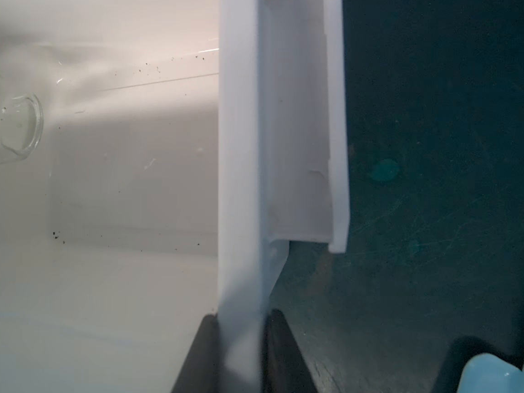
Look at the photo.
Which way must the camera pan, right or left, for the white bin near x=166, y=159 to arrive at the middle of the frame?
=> left
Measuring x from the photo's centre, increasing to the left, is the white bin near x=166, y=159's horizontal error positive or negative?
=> positive
